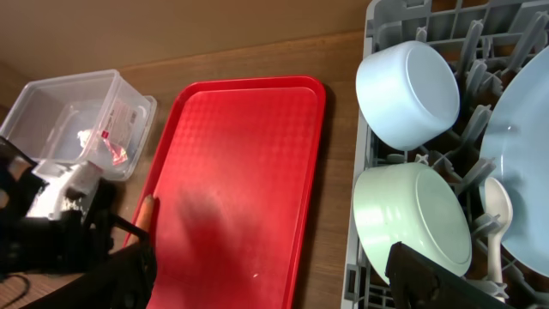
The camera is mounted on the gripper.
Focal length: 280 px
Tell me how far the end effector's fingertips are from the plate at [523, 163].
=> Something like 29.4 centimeters.
Is the white spoon at [497, 202] rightward of where the gripper currently is?
=> yes
How much further along its pointing direction must the tool tip go to reach the level of the white spoon at [497, 202]?
=> That'd be 13.8 centimeters.
